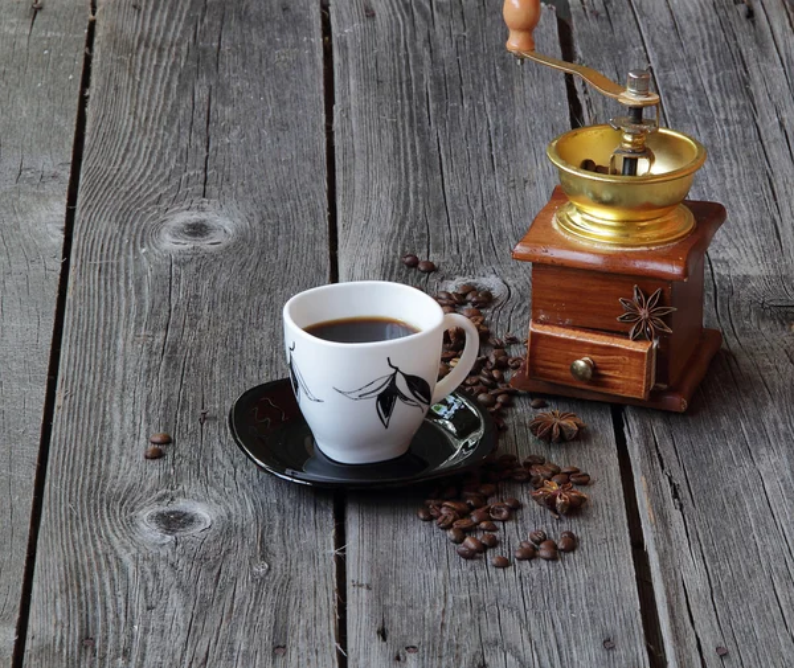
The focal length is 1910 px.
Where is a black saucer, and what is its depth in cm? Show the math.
Location: (308, 466)
Edge pixels: (232, 434), (491, 447)
Apparent size = √((491 − 232)² + (447 − 434)²) = 259 px
True size ≈ 13.7 cm
Distance = focal length × true size / apparent size = 1910 × 13.7 / 259 = 101.0 cm
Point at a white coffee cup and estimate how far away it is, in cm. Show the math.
Location: (371, 372)
Edge pixels: (322, 450), (416, 289)
Apparent size = √((416 − 322)² + (450 − 289)²) = 186 px
True size ≈ 9.4 cm
Distance = focal length × true size / apparent size = 1910 × 9.4 / 186 = 96.5 cm
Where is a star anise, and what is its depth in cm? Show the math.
Location: (645, 315)
Edge pixels: (622, 298), (664, 332)
Apparent size = √((664 − 622)² + (332 − 298)²) = 54 px
True size ≈ 2.9 cm
Distance = focal length × true size / apparent size = 1910 × 2.9 / 54 = 102.6 cm
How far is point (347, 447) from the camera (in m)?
0.98
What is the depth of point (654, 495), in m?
0.99
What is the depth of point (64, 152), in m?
1.40
